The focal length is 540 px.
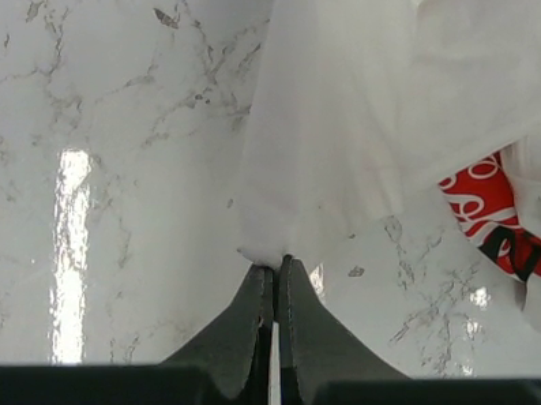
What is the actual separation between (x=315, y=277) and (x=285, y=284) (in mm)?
222

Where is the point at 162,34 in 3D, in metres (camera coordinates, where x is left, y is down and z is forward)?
(0.061, -0.096, 0.306)

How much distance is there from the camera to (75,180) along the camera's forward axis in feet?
0.995

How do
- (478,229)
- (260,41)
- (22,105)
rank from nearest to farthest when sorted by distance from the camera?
(22,105), (260,41), (478,229)

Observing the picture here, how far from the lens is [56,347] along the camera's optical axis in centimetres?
30.9

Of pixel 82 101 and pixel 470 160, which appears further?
pixel 470 160

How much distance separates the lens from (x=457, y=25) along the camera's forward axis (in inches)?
12.01

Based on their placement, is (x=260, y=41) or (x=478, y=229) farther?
(x=478, y=229)

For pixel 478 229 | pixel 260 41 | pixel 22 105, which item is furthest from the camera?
pixel 478 229

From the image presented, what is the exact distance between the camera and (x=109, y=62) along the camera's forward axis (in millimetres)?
302

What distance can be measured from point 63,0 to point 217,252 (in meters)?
0.166

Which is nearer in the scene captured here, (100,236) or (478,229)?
(100,236)

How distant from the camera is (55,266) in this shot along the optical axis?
0.305 metres

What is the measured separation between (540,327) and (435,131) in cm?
17.2

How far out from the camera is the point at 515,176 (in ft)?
1.087

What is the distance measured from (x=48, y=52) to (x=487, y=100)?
250 millimetres

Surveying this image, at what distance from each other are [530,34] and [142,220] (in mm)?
245

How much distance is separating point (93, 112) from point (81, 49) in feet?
0.115

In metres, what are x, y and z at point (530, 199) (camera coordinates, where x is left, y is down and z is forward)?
(-0.166, -0.002, 0.334)

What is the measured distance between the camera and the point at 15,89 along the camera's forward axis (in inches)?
11.54

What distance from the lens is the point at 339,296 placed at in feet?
1.122

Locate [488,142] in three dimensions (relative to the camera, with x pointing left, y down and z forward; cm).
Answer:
(-13.0, -3.6, 31.5)

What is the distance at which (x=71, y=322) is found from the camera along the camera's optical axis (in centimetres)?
30.9
